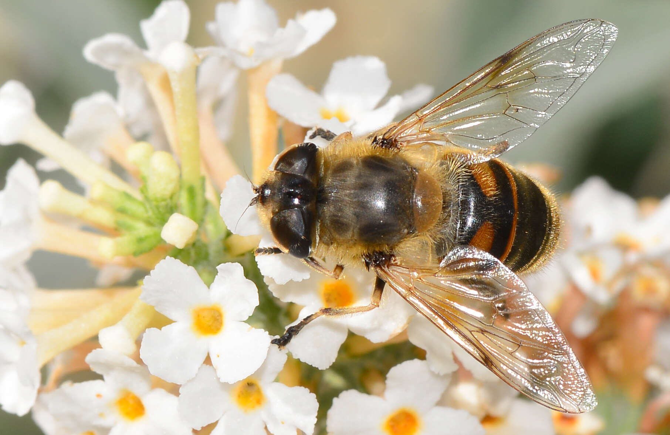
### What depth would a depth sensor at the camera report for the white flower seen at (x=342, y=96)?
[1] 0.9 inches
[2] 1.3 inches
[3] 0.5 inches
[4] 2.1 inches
[4]

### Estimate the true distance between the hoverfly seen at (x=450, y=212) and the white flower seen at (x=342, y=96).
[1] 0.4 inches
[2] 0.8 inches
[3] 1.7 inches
[1]

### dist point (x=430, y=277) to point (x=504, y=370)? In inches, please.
0.2 inches.

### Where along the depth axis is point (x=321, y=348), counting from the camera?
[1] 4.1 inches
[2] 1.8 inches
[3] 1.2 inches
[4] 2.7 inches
[2]

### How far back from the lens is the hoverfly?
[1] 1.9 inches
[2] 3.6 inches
[1]

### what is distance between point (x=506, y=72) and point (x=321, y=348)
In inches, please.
0.6 inches.

